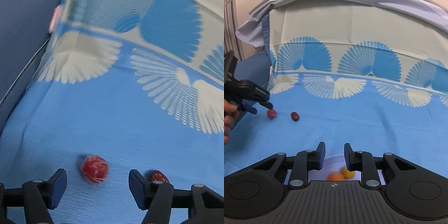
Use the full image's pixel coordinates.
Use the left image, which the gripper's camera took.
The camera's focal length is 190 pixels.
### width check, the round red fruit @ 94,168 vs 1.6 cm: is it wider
yes

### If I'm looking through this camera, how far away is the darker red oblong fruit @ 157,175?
22.5 cm

